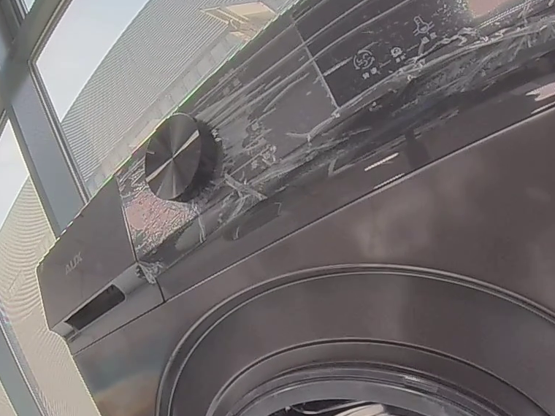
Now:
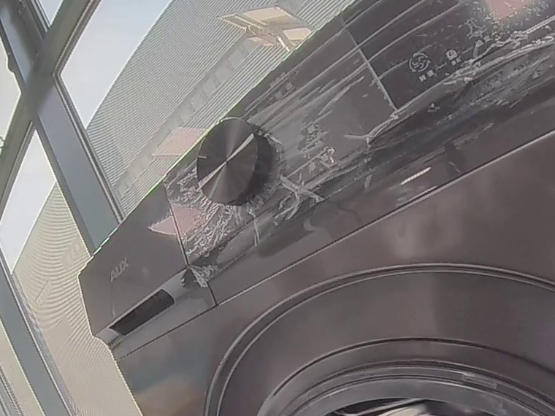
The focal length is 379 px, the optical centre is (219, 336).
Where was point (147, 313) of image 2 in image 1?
[100, 308]
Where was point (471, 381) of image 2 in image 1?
[413, 384]
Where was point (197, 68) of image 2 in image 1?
[172, 62]
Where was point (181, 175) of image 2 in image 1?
[132, 170]
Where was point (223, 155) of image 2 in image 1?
[169, 151]
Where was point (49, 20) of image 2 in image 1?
[27, 6]
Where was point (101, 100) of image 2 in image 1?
[78, 91]
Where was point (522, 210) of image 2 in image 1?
[465, 212]
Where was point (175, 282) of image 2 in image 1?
[125, 278]
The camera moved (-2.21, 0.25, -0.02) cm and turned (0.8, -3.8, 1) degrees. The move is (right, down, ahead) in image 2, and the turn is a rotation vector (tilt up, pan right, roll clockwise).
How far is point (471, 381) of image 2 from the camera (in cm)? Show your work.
In image 1: (413, 384)
Lens distortion: too large to triangulate
Estimated depth ≈ 21.0 cm
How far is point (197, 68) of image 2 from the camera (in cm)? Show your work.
In image 1: (172, 62)
Lens distortion: too large to triangulate
Estimated depth ≈ 99.3 cm
